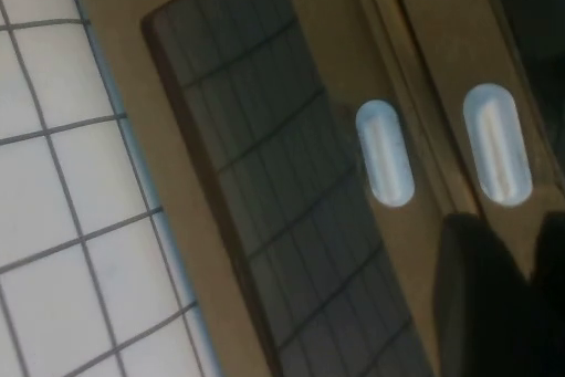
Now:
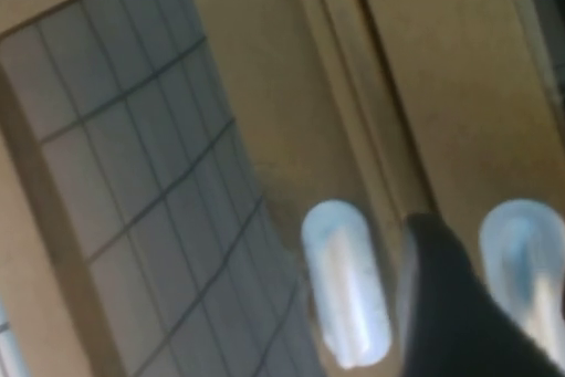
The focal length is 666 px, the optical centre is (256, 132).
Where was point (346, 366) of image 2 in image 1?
[385, 204]
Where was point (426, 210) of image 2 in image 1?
[432, 99]
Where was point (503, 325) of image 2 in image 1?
on the gripper
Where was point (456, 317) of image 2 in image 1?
on the gripper
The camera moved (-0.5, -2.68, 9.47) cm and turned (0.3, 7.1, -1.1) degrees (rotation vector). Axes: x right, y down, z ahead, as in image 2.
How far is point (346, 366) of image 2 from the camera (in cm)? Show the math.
Match in image 1: (385, 204)
Lens distortion: small
Without the rotation = (385, 204) rotated by (-0.3, -7.1, 1.1) degrees = (300, 208)
Shift in y = 208 - 366 = -158 px
Pixels from centre = 208 - 132 = 76 px
Depth = (focal length * move down - pixels from centre * move ahead) / shift = (666 * (-2.68) - 76 * 9.47) / (-158) = (-1784.88 - 719.72) / (-158) = -2504.6 / (-158) = 15.9 cm
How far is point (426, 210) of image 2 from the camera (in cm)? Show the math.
Match in image 1: (432, 99)
Lens distortion: small
Without the rotation = (432, 99) rotated by (-0.3, -7.1, 1.1) degrees = (347, 106)
Shift in y = 106 - 210 = -104 px
Pixels from centre = 106 - 132 = -26 px
Depth = (focal length * move down - pixels from centre * move ahead) / shift = (666 * (-2.68) - (-26) * 9.47) / (-104) = (-1784.88 - (-246.22)) / (-104) = -1538.66 / (-104) = 14.8 cm
